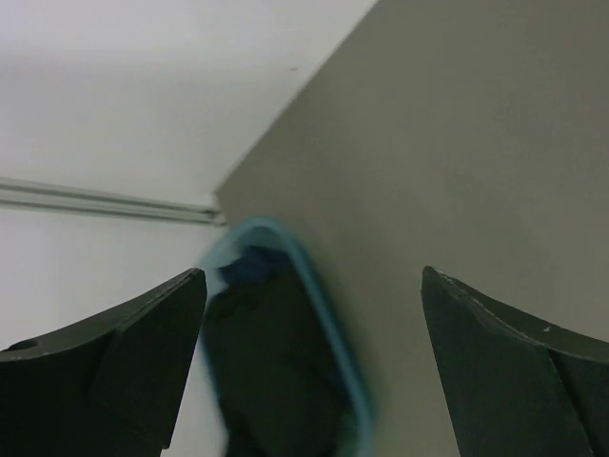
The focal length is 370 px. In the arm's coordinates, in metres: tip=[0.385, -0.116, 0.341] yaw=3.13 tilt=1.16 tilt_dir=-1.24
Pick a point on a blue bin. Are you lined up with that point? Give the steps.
Blue bin: at (259, 230)
Going straight down, the gripper lands at: (498, 286)
Error right in the picture ≈ -0.302 m
Error up in the picture ≈ 0.084 m
Picture right, in the arm's axes = (cos(yaw), sin(yaw)) = (cos(3.13), sin(3.13)) = (-1.000, 0.012)
Picture up, in the arm's axes = (-sin(yaw), cos(yaw)) = (-0.012, -1.000)
Move = error right * picture right + error up * picture up = -0.302 * (-1.000, 0.012) + 0.084 * (-0.012, -1.000) = (0.301, -0.088) m
New position = tip + move = (0.385, -0.116) + (0.301, -0.088) = (0.686, -0.204) m
Distance to move = sqrt(0.301^2 + (-0.088)^2) = 0.314 m
Lined up (within 0.02 m)? 0.314 >= 0.02, so no
